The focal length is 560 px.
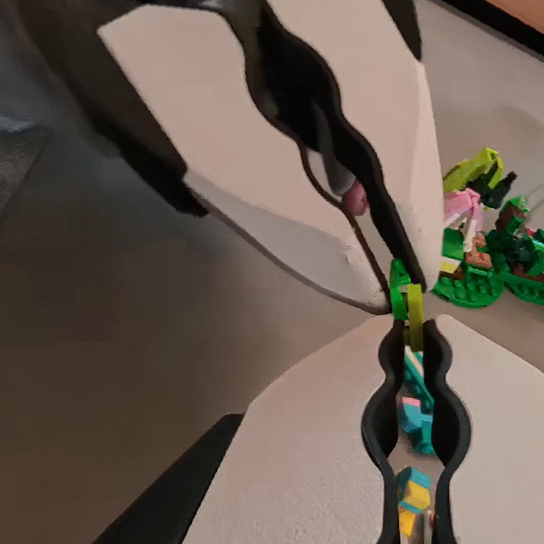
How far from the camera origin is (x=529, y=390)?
0.09 m

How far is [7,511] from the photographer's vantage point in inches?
6.81

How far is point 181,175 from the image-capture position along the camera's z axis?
14.3 cm

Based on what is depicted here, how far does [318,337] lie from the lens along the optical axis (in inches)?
9.65

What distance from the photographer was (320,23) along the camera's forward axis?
148 millimetres

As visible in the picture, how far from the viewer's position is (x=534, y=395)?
0.09 meters

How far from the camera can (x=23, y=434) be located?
0.19 m

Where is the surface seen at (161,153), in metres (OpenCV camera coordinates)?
(-0.022, -0.025, 0.143)

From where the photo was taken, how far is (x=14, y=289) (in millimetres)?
225

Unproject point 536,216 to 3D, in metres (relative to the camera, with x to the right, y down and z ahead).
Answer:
(0.187, -0.039, 0.373)

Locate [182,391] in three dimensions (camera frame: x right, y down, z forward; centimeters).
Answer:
(-3.0, 4.5, 21.2)

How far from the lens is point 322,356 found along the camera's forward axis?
0.360 ft
